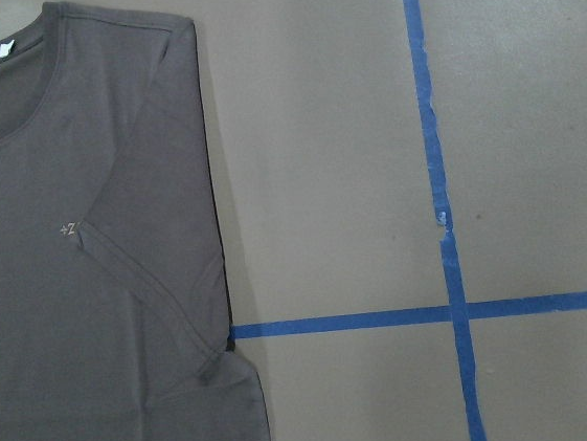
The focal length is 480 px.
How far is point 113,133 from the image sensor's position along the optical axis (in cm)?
41.0

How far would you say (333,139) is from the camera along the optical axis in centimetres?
34.0

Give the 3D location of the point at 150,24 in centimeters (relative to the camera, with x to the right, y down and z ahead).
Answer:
(-11.9, -16.2, 40.3)

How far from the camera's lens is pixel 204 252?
0.362 metres

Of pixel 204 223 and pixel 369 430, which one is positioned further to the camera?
pixel 204 223

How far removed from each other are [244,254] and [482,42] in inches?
8.52

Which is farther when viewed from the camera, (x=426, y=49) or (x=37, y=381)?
(x=37, y=381)

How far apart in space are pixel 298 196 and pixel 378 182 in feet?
0.190

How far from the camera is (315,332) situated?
33.5cm

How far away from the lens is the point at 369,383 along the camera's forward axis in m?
0.319

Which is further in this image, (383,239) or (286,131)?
(286,131)

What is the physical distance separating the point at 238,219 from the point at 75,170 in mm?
165

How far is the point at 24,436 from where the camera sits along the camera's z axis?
42.3 centimetres

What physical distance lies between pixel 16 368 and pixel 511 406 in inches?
15.85

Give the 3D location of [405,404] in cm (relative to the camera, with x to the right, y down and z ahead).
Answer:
(7.2, 11.8, 31.0)

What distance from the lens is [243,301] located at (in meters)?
0.356

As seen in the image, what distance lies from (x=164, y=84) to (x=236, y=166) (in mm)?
95

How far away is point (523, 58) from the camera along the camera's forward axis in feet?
0.975

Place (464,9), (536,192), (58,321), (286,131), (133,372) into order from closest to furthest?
(536,192) < (464,9) < (286,131) < (133,372) < (58,321)

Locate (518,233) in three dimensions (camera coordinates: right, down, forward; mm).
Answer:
(137, 8, 292)

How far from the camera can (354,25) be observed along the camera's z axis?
1.116 feet

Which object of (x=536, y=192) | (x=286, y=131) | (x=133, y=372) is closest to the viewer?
(x=536, y=192)

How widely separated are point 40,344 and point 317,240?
0.268 metres
